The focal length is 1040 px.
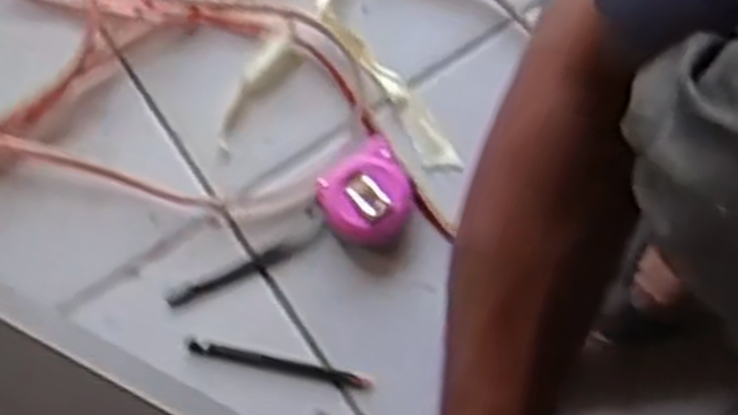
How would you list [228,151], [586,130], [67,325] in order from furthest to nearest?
[228,151]
[67,325]
[586,130]

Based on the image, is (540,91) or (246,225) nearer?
(540,91)

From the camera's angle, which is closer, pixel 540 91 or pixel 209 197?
pixel 540 91

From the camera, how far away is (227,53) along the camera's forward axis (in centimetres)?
72.9

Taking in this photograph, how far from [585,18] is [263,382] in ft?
1.179

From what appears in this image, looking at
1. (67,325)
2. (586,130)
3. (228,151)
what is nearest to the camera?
(586,130)

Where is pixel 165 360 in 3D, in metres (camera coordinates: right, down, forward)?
(-0.132, 0.099, 0.673)

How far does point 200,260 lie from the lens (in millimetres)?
692

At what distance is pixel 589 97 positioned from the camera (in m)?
0.409

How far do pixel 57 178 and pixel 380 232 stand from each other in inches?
8.81

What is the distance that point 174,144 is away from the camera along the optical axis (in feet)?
2.324

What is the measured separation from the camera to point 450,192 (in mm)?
706

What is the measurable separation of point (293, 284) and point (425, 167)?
12.0 cm

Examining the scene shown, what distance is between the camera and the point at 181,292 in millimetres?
686

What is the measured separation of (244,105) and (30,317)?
0.662ft

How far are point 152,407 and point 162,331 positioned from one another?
0.301 feet

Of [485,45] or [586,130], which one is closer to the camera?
[586,130]

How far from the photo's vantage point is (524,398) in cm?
44.8

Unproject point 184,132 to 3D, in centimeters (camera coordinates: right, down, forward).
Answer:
(-12.7, -5.2, 71.2)

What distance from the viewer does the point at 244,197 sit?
696mm

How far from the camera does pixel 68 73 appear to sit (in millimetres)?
720

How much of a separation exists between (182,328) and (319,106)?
0.175 metres

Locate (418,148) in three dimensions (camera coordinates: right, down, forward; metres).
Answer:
(0.034, -0.041, 0.713)
